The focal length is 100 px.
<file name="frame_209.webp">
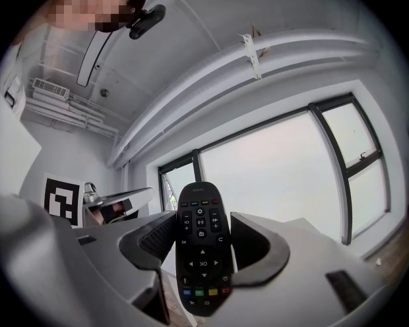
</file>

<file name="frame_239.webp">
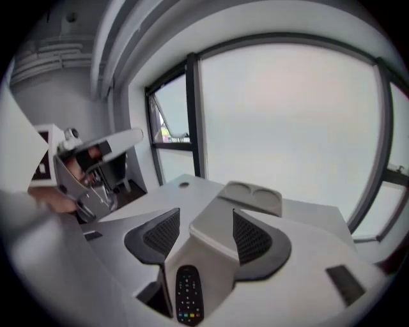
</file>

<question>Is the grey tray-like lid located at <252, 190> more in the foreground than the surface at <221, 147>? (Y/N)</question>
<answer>Y</answer>
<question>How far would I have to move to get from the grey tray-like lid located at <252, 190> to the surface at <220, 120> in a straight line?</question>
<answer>approx. 64.9 cm</answer>
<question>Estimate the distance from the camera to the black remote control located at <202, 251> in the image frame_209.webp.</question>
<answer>approx. 7.9 cm</answer>
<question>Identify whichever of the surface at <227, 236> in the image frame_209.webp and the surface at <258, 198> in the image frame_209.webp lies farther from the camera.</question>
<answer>the surface at <258, 198> in the image frame_209.webp</answer>
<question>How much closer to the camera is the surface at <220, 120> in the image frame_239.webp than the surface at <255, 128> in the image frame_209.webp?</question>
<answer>32.7 cm</answer>
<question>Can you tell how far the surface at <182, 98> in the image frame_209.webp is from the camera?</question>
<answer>approx. 87.5 cm</answer>
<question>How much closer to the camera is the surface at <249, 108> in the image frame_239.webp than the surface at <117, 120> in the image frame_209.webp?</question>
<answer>134.5 cm</answer>
